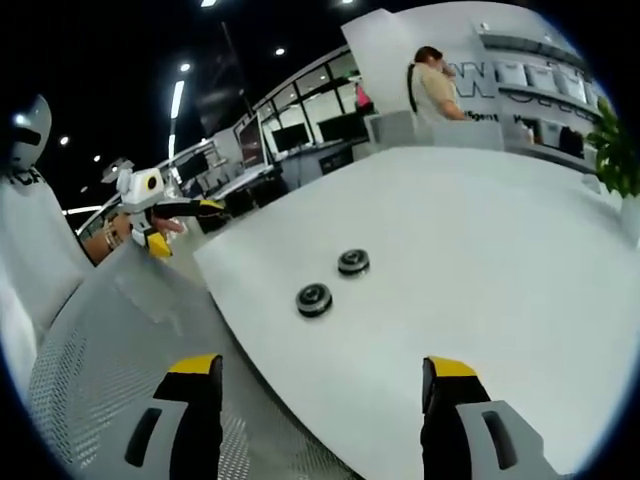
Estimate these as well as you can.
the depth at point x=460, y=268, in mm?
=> Approx. 226 mm.
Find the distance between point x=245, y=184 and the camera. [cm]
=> Approx. 74.2 cm.
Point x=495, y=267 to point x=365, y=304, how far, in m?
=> Approx. 0.179 m.
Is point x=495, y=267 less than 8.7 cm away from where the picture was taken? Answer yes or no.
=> No.
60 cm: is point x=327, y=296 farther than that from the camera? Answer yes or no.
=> No.
